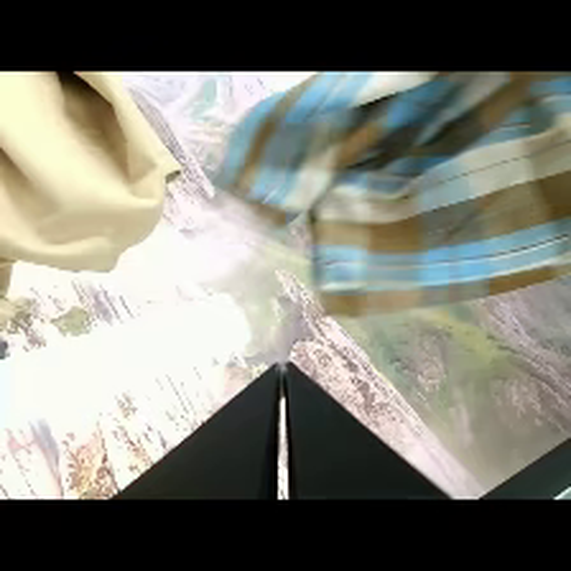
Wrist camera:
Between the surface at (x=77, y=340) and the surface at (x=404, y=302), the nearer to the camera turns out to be the surface at (x=77, y=340).
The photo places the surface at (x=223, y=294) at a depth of six hundred eighteen millimetres.
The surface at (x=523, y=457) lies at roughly six hundred forty-five millimetres from the camera.
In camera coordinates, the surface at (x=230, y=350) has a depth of five hundred eighty-six millimetres.
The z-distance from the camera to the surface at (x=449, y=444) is six hundred twenty millimetres.
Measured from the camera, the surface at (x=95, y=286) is five hundred seventy-four millimetres away.
